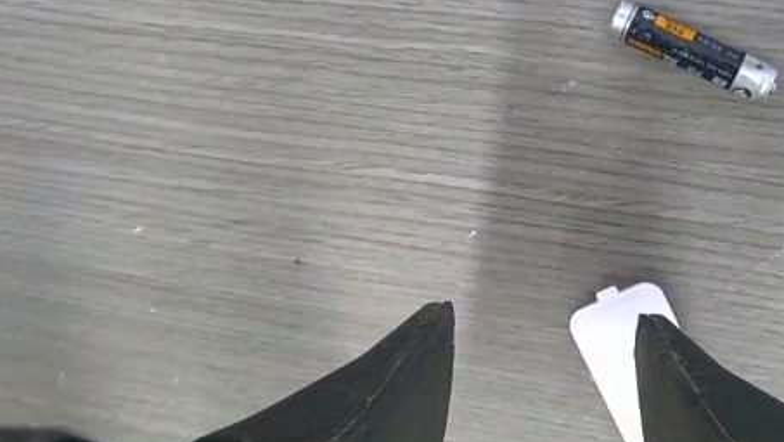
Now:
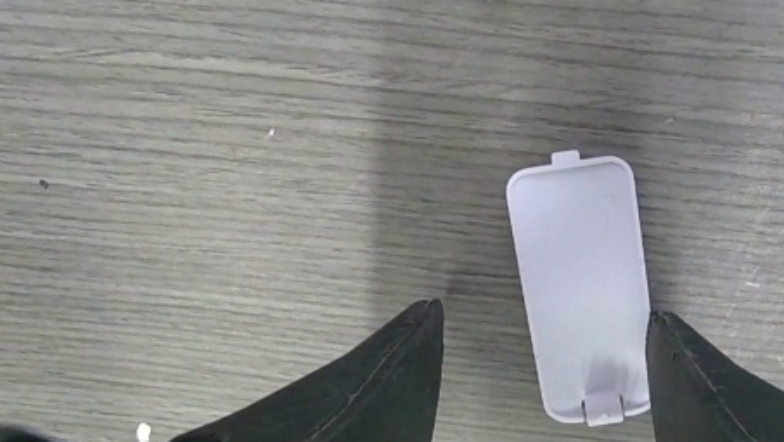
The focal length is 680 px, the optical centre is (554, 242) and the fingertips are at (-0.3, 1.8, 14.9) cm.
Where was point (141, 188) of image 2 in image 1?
[368, 269]
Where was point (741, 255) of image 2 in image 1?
out of view
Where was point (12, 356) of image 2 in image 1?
[259, 391]
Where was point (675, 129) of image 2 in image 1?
out of view
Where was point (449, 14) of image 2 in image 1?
[621, 149]
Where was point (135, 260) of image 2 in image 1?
[358, 324]
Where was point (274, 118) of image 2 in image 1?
[476, 222]
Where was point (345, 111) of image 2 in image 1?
[533, 220]
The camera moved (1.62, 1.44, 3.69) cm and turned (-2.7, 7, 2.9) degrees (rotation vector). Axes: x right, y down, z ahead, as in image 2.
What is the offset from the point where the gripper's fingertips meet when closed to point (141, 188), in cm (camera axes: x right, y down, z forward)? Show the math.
Same point in image 1: (368, 269)
Lens distortion: small
Without the rotation = (368, 269) rotated by (2.7, -7, -2.9) degrees = (276, 249)
Shift in x = 276 − 141 = 135 px
Pixels from centre = 276 − 554 = -278 px
Depth = (focal length × move right − pixels from centre × move ahead) / shift = (680 × 1.62 − (-278) × 3.69) / 135 = (1101.6 − (-1025.82)) / 135 = 2127.42 / 135 = 15.8 cm
Right of the camera = (x − centre x) × depth / focal length = (141 − 554) × 15.8 / 680 = -9.6 cm
Down from the camera = (y − centre y) × depth / focal length = (188 − 242) × 15.8 / 680 = -1.3 cm
From the fingertips = (right, down, depth) − fingertips = (-9.6, -1.3, 15.8) − (-0.3, 1.8, 14.9) = (-9.3, -3.1, 0.9) cm
If I closed now, would that point be between the fingertips? no
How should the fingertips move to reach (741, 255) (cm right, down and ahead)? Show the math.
Same point in image 1: out of view, so can't triangulate
Depth by eye ≈ 15.2 cm
Right of the camera = (x − centre x) × depth / focal length = (741 − 554) × 15.2 / 680 = 4.2 cm
Down from the camera = (y − centre y) × depth / focal length = (255 − 242) × 15.2 / 680 = 0.3 cm
From the fingertips = (right, down, depth) − fingertips = (4.2, 0.3, 15.2) − (-0.3, 1.8, 14.9) = (4.5, -1.5, 0.3) cm
If I closed now, would that point be between the fingertips? maybe
